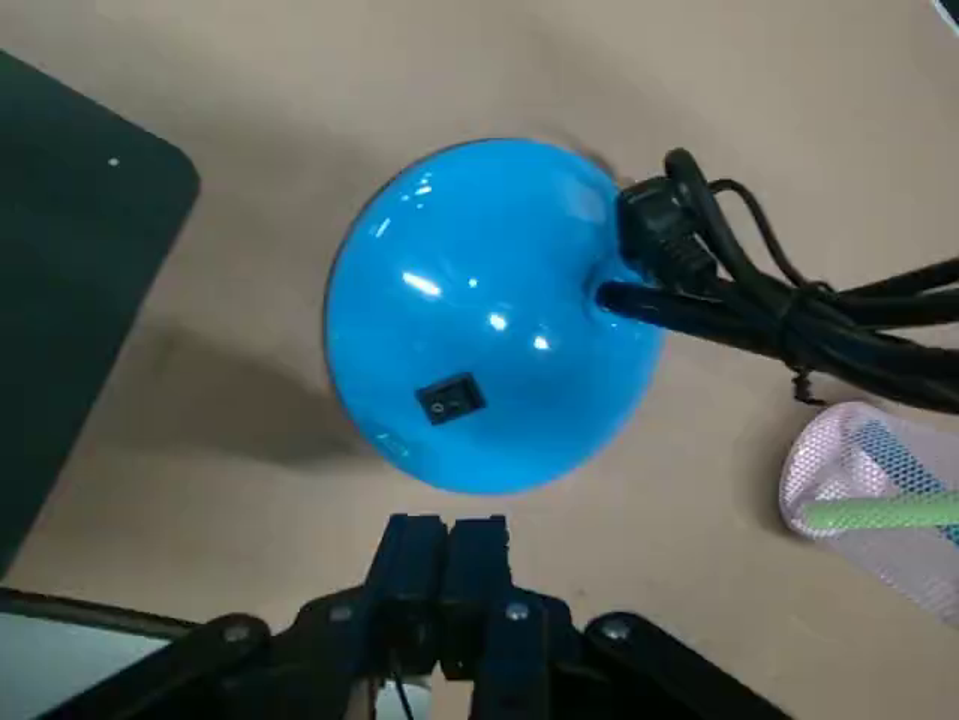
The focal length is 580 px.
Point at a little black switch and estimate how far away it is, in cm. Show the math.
Location: (451, 399)
Opposite edges: (424, 409), (479, 387)
Apparent size = sqrt((479 - 424)^2 + (409 - 387)^2) = 59 px
Actual size ≈ 2.0 cm
Distance = focal length * actual size / apparent size = 580 * 2.0 / 59 = 19.7 cm
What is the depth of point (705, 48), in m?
0.231
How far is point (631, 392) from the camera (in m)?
0.246
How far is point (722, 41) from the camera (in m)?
0.233
